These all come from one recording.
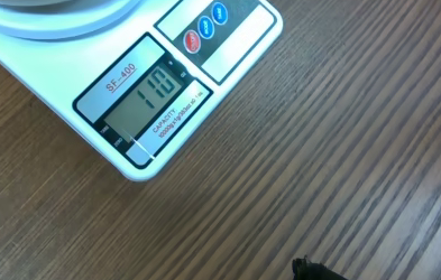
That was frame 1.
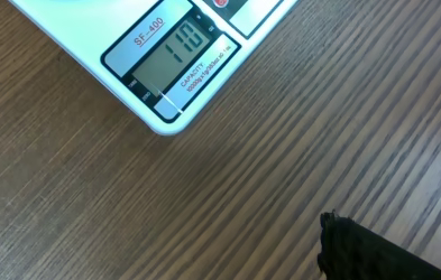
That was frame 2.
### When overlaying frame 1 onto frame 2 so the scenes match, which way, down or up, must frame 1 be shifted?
Up

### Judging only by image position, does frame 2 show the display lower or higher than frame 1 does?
Higher

